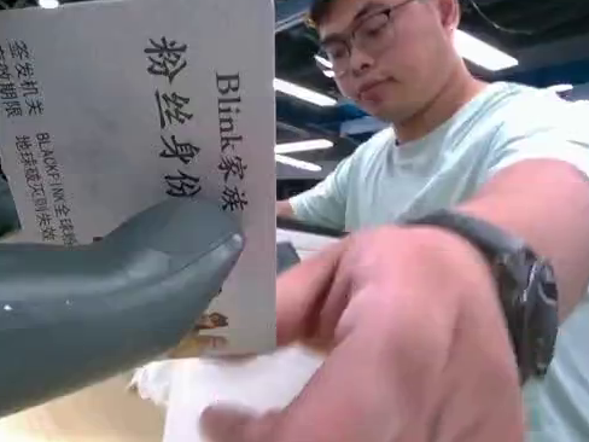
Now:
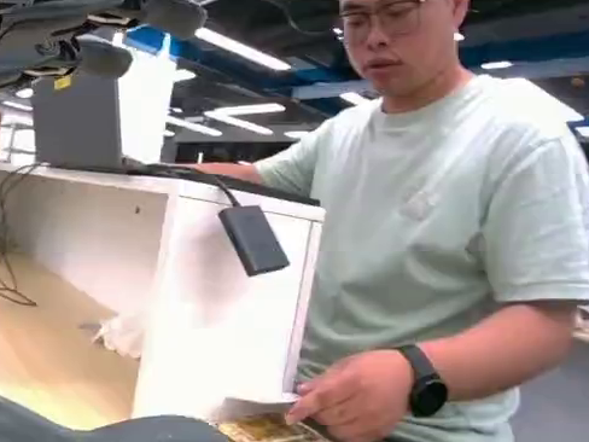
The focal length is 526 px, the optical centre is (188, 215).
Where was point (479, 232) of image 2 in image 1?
hidden
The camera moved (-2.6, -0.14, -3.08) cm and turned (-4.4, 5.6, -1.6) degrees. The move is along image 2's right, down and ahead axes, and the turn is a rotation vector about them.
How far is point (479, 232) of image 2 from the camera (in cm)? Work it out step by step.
Same point in image 1: hidden, so can't triangulate
Estimated depth ≈ 67.2 cm
